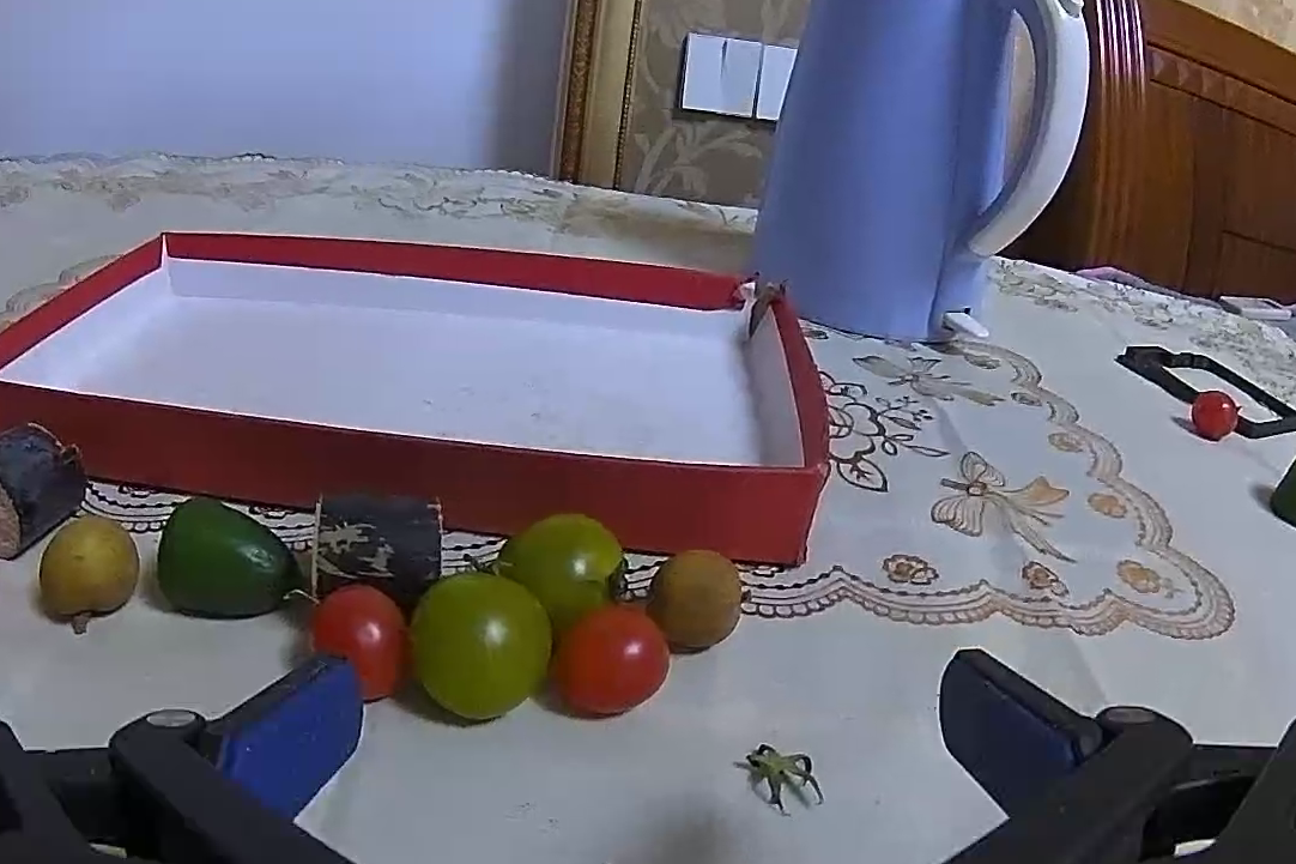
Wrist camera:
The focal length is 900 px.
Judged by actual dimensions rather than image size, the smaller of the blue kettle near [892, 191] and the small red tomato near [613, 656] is the small red tomato.
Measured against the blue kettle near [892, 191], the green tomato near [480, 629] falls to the left in the image.
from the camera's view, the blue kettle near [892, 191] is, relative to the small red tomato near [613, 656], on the right.
